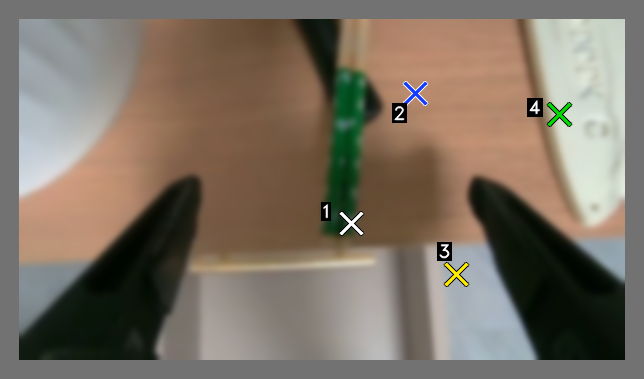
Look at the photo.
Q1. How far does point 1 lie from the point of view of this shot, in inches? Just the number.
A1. 6.7

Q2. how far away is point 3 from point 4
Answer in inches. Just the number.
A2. 32.4

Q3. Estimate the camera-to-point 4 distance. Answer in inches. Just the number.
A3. 7.0

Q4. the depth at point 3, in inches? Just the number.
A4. 36.5

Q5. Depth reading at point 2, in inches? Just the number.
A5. 7.5

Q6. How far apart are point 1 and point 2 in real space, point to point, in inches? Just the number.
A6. 3.1

